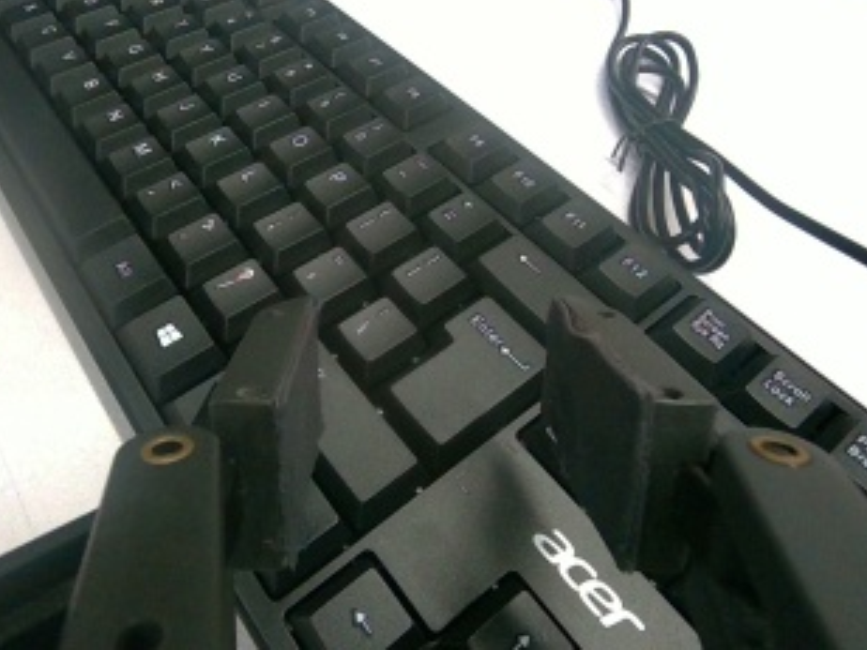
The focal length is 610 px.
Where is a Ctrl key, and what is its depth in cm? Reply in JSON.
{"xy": [353, 617], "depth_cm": 10.5}
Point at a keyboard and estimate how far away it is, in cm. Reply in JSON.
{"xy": [237, 164], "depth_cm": 17.0}
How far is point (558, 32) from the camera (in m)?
0.250
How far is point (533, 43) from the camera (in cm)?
24.5
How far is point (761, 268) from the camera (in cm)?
17.9
